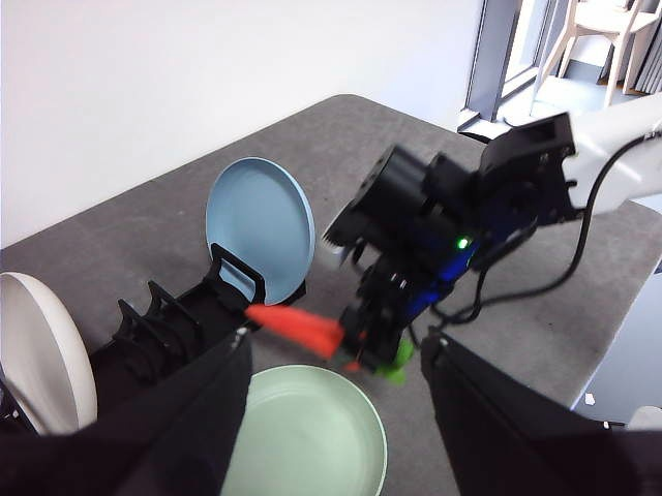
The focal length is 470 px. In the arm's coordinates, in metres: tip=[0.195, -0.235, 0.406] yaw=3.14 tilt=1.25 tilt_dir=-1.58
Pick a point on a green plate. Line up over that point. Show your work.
Green plate: pixel (309, 438)
Spot straight below the gripper: below the image
Offset right in the image ≈ -0.031 m
Offset up in the image ≈ 0.188 m
Image right, in the arm's axes = (cos(yaw), sin(yaw)) = (cos(3.14), sin(3.14)) = (-1.000, 0.002)
Image up, in the arm's axes = (-sin(yaw), cos(yaw)) = (-0.002, -1.000)
Move = offset right · image right + offset up · image up = -0.031 · (-1.000, 0.002) + 0.188 · (-0.002, -1.000) = (0.031, -0.188) m
Target = tip + move = (0.195, -0.235) + (0.031, -0.188) = (0.226, -0.423) m
Length of the move = √(0.031² + (-0.188)²) = 0.191 m
Lined up to begin with (within 0.02 m)? 0.191 ≥ 0.02, so no
